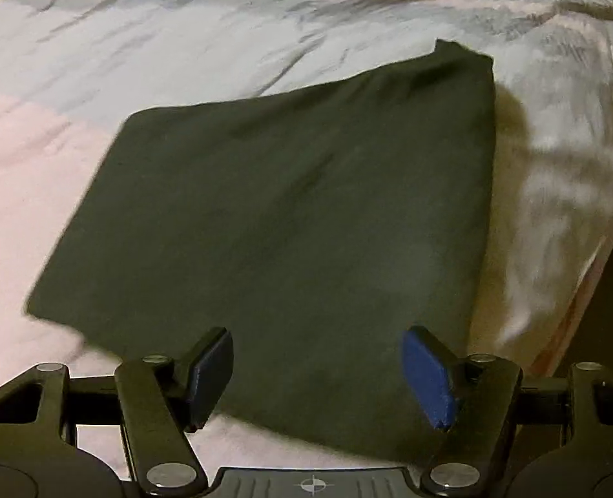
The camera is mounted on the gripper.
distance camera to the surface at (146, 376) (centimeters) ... 8.8
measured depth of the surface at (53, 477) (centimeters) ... 5.2
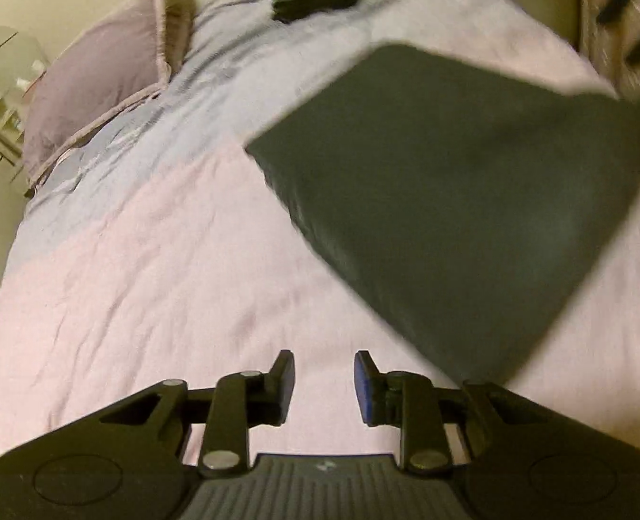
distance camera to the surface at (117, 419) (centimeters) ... 7.5
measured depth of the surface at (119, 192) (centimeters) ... 54.8
